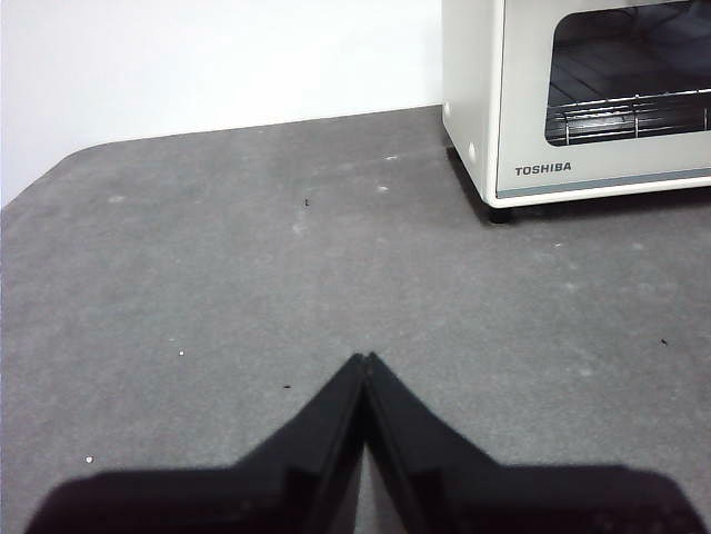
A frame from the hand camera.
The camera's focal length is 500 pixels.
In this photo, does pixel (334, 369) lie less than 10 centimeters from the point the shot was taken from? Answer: No
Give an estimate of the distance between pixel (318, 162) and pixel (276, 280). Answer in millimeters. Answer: 230 millimeters
